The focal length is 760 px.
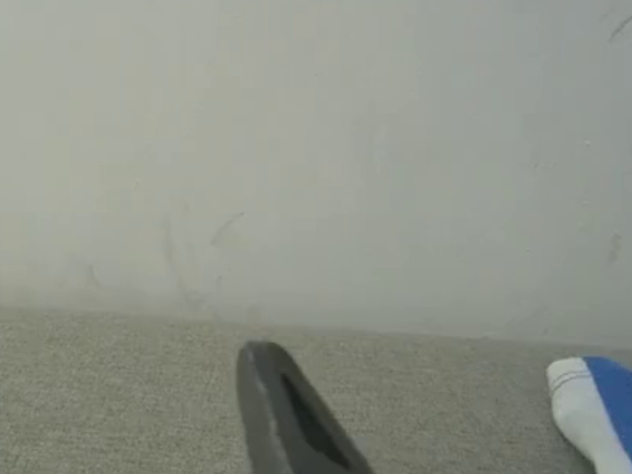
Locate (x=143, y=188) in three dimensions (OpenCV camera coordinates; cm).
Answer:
(-10.9, -3.2, 48.4)

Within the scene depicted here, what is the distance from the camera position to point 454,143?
18.58 inches

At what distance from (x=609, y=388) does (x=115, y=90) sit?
12.03 inches

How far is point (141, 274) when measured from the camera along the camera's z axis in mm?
512

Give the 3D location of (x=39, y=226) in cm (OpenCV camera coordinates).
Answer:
(-18.6, -0.9, 49.7)

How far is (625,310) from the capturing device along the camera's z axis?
1.701 ft

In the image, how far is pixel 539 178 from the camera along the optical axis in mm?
481

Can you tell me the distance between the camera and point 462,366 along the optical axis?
0.358m

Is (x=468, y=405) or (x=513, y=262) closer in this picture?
(x=468, y=405)

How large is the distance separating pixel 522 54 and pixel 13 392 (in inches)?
12.55

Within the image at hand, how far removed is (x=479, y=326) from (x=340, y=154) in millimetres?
147

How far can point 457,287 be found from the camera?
0.512 metres

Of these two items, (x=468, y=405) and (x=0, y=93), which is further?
(x=0, y=93)

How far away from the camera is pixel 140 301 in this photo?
522mm

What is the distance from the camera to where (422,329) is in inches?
20.63

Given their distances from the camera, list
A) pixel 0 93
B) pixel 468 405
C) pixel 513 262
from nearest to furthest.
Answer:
pixel 468 405 → pixel 0 93 → pixel 513 262

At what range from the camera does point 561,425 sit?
312 mm

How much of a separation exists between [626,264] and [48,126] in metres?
0.358

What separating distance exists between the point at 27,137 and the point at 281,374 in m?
0.417

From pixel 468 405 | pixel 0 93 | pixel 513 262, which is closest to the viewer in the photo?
pixel 468 405

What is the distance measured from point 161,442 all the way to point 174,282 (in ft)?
0.789

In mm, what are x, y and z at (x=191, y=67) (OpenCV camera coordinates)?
(-72, -99, 450)
